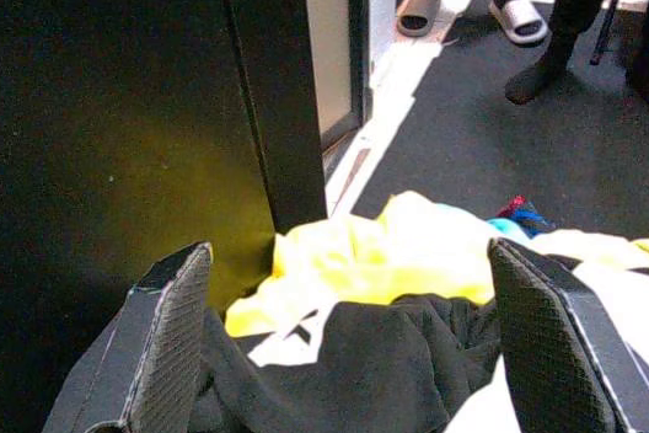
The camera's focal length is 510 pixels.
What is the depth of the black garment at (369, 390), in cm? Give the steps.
Actual span ≈ 10.9 cm
Opposite edges: (225, 403), (488, 380)
Span in the image = √((488 - 225)² + (403 - 380)²) = 264 px
Depth = focal length × actual span / span in the image = 510 × 10.9 / 264 = 21.1 cm
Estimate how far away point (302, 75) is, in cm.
38.0
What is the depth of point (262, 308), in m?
0.34
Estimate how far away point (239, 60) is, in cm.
27.6
